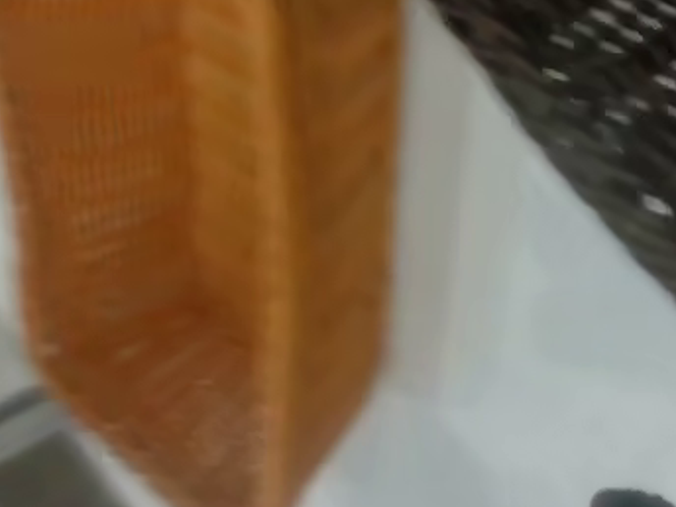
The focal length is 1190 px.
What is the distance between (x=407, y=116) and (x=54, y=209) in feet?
0.58

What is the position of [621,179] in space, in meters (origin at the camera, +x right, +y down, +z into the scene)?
(0.059, -0.015, 0.248)

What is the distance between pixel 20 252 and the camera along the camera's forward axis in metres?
0.52

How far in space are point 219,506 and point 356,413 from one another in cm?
6.6

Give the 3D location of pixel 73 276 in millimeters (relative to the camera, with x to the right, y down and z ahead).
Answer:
(-117, 10, 535)

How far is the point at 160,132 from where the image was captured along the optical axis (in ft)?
1.70

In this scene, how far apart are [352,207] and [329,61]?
7.0cm

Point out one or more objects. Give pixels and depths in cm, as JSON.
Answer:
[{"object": "brown basket", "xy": [152, 164], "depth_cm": 52.7}]

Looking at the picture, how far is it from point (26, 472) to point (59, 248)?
1.18 m

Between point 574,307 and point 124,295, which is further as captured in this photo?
point 124,295

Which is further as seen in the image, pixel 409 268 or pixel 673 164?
pixel 409 268

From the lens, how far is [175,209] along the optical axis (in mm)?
548

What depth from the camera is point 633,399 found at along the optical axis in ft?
1.30

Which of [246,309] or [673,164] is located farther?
[246,309]

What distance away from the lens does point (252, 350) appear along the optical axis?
561mm

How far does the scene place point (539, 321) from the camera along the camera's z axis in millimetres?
414

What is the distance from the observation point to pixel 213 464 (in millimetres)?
504

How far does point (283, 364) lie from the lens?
390 mm
